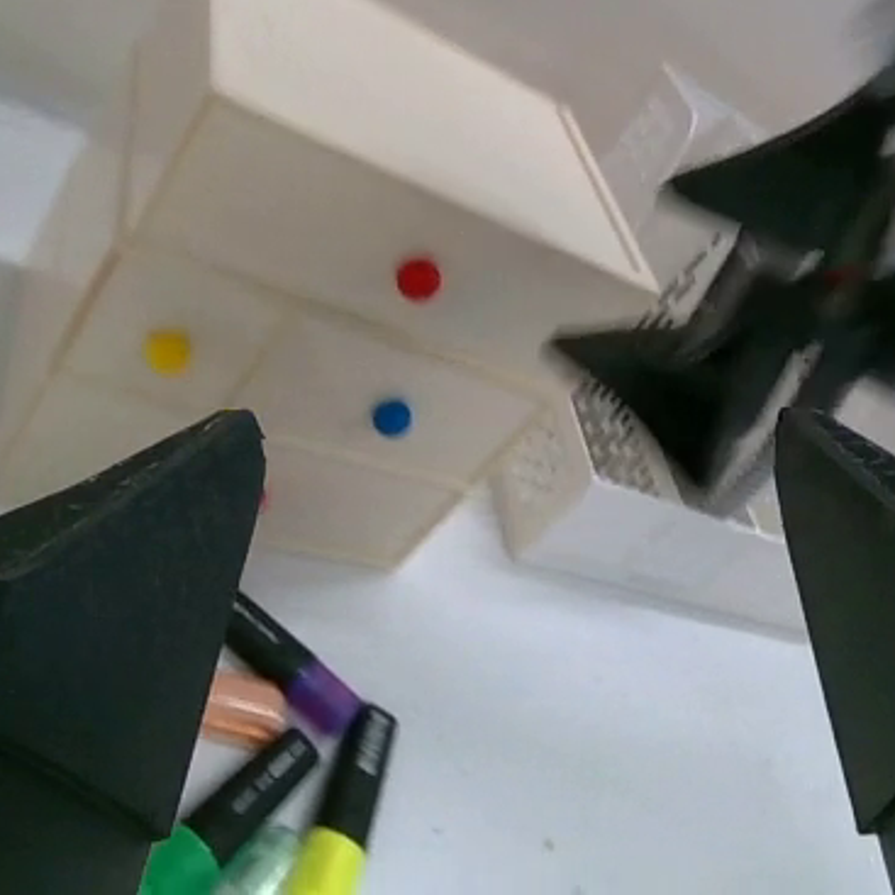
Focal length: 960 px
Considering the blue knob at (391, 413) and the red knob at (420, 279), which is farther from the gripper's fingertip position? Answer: the blue knob
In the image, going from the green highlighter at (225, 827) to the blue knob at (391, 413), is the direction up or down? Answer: up
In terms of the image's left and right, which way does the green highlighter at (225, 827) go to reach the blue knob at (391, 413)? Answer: right
